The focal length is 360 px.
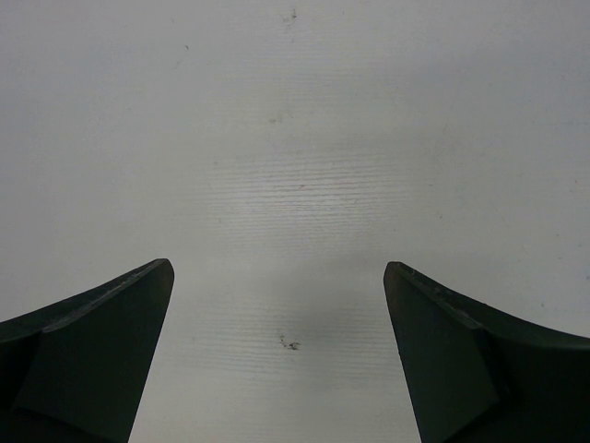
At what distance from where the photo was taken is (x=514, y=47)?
0.281 m

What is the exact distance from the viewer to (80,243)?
31.1 cm

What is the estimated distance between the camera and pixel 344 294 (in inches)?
11.32

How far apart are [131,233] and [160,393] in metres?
0.137

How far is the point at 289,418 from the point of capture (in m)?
0.289

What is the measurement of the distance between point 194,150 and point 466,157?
8.72 inches

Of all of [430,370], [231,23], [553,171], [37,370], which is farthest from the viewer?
[231,23]

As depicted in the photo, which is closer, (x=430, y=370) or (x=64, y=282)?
(x=430, y=370)

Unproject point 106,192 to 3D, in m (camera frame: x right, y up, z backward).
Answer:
(-0.160, 0.030, -0.310)

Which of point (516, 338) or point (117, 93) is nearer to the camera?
point (516, 338)

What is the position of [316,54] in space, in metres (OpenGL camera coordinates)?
(0.021, 0.143, -0.296)

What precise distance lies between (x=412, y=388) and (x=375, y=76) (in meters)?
0.248

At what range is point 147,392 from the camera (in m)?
0.301

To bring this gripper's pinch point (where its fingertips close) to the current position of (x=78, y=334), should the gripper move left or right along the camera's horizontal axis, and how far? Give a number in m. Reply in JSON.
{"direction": "left", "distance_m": 0.044}

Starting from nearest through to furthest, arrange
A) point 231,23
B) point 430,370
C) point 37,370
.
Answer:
point 37,370
point 430,370
point 231,23

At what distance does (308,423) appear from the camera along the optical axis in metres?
0.288

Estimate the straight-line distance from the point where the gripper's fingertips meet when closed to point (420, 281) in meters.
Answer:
0.058

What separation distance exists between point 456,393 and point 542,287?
240 mm

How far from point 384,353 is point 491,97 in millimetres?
218

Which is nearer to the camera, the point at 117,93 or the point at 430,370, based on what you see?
the point at 430,370

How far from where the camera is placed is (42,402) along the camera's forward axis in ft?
0.236

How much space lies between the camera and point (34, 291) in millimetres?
314

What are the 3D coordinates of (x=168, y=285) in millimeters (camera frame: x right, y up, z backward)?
(-51, -24, -150)

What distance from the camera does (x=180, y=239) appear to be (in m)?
0.302

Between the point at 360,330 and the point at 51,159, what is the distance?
0.306 metres

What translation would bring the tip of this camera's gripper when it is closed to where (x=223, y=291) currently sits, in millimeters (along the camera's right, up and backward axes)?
(-50, -35, -148)

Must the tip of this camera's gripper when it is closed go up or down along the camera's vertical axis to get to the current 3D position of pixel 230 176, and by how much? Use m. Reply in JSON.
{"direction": "up", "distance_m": 0.059}
